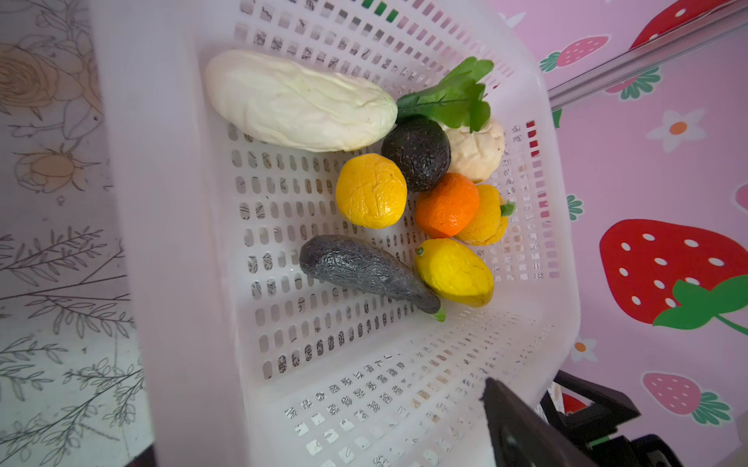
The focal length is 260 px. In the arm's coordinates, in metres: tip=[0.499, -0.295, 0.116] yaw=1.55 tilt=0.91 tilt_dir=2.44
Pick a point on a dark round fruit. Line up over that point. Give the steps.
Dark round fruit: at (417, 144)
Spot straight below the gripper: (264, 355)
Gap right in the image ≈ 0.089 m
Gap up in the image ≈ 0.145 m
Image right, in the arm's axes = (cos(yaw), sin(yaw)) = (cos(1.55), sin(1.55)) = (0.021, 1.000)
Image up, in the arm's axes = (-sin(yaw), cos(yaw)) = (-1.000, 0.021)
Move = gap right × image right + gap up × image up = 0.089 × (0.021, 1.000) + 0.145 × (-1.000, 0.021) = (-0.143, 0.092) m
Goal = tip + move = (0.499, -0.295) + (-0.143, 0.092) = (0.356, -0.203) m
Length of the move = √((-0.143)² + 0.092²) = 0.170 m
Lined up before the move (within 0.02 m)? 0.170 ≥ 0.02, so no
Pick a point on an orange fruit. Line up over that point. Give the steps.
Orange fruit: at (448, 205)
Spot straight below the gripper: (264, 355)
Gap right in the image ≈ 0.131 m
Gap up in the image ≈ 0.107 m
Image right, in the arm's axes = (cos(yaw), sin(yaw)) = (cos(1.55), sin(1.55)) = (0.021, 1.000)
Image up, in the arm's axes = (-sin(yaw), cos(yaw)) = (-1.000, 0.021)
Move = gap right × image right + gap up × image up = 0.131 × (0.021, 1.000) + 0.107 × (-1.000, 0.021) = (-0.104, 0.133) m
Goal = tip + move = (0.499, -0.295) + (-0.104, 0.133) = (0.395, -0.162) m
Length of the move = √((-0.104)² + 0.133²) = 0.169 m
Lined up before the move (within 0.02 m)? 0.169 ≥ 0.02, so no
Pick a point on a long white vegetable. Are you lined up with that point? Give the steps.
Long white vegetable: at (300, 107)
Spot straight below the gripper: (264, 355)
Gap right in the image ≈ -0.007 m (measured in the arm's xy plane; from this camera angle, the point appears right of the landing spot)
Gap up in the image ≈ 0.135 m
Image right, in the arm's axes = (cos(yaw), sin(yaw)) = (cos(1.55), sin(1.55)) = (0.021, 1.000)
Image up, in the arm's axes = (-sin(yaw), cos(yaw)) = (-1.000, 0.021)
Move = gap right × image right + gap up × image up = -0.007 × (0.021, 1.000) + 0.135 × (-1.000, 0.021) = (-0.135, -0.004) m
Goal = tip + move = (0.499, -0.295) + (-0.135, -0.004) = (0.364, -0.299) m
Length of the move = √((-0.135)² + (-0.004)²) = 0.135 m
Lined up (within 0.02 m)? 0.135 ≥ 0.02, so no
